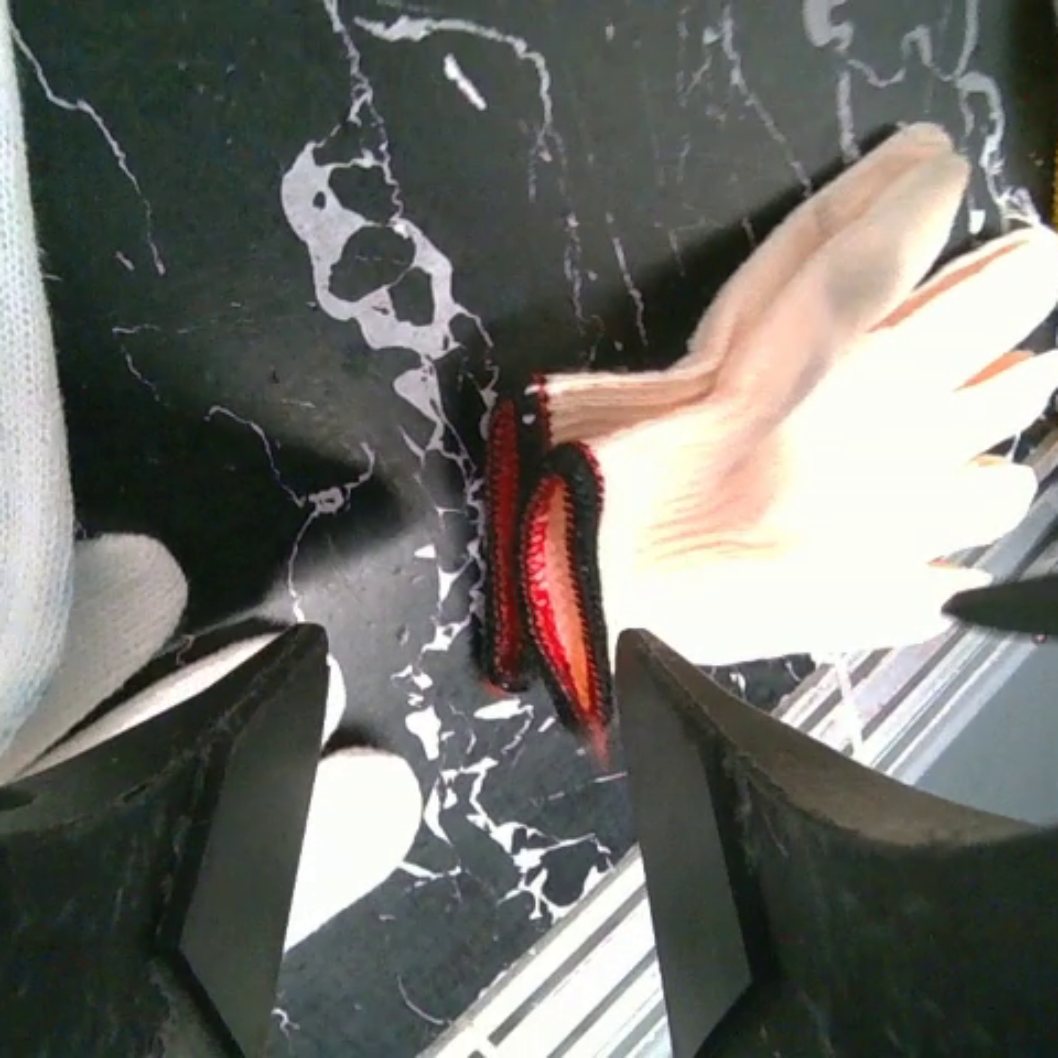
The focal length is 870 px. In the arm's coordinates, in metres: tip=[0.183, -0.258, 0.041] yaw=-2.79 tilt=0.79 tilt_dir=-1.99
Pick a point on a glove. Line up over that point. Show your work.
Glove: pixel (739, 527)
Going straight down, the gripper lands at: (381, 587)
Offset right in the image ~ 0.082 m
Offset up in the image ~ 0.003 m
Image right, in the arm's axes = (cos(yaw), sin(yaw)) = (cos(-2.79), sin(-2.79)) = (-0.939, -0.344)
Image up, in the arm's axes = (-sin(yaw), cos(yaw)) = (0.344, -0.939)
Move = offset right * image right + offset up * image up = 0.082 * (-0.939, -0.344) + 0.003 * (0.344, -0.939) = (-0.076, -0.031) m
Goal = tip + move = (0.183, -0.258) + (-0.076, -0.031) = (0.107, -0.289) m
Distance to move = sqrt((-0.076)**2 + (-0.031)**2) = 0.082 m
Already lined up (within 0.02 m)? 0.082 >= 0.02, so no
